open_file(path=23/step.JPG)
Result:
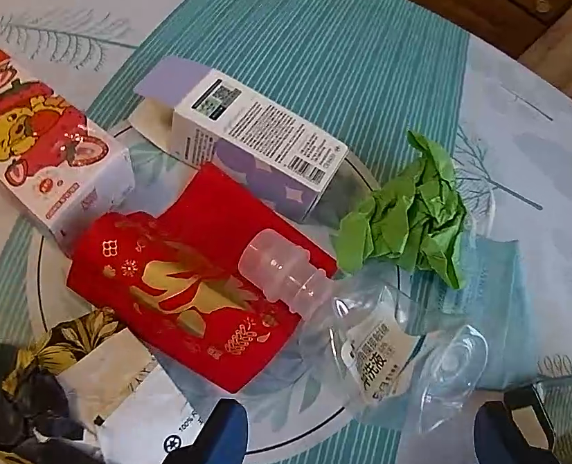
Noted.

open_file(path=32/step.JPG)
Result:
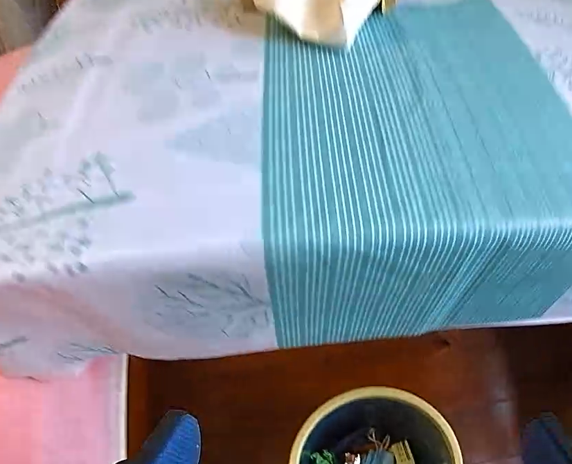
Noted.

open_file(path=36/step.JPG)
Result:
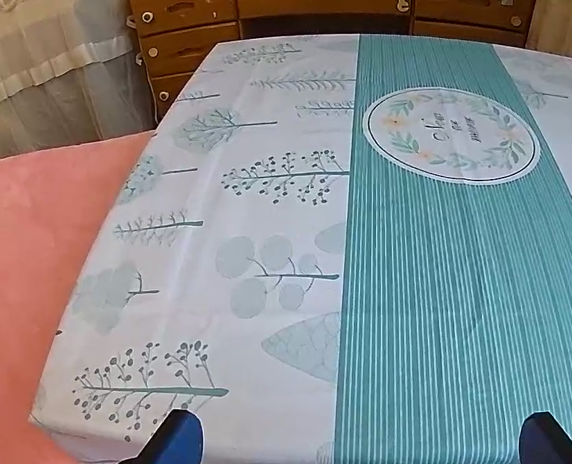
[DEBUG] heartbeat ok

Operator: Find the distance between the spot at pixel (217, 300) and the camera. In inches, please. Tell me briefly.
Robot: Somewhere near 13.4 inches.
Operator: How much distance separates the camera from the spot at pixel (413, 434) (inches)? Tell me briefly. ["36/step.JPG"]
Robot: The camera is 9.6 inches from the spot at pixel (413, 434).
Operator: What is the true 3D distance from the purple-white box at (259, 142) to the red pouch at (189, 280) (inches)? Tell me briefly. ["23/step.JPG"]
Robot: Looks like 3.0 inches.
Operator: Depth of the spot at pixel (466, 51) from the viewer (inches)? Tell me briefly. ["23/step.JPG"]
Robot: It's about 13.2 inches away.
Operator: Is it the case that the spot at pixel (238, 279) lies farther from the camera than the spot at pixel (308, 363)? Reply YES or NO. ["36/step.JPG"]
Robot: YES
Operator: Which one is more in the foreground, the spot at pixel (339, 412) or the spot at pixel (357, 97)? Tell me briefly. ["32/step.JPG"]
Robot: That would be the spot at pixel (357, 97).
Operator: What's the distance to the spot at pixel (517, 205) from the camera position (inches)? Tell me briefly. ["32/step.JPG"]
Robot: I'd estimate 8.7 inches.
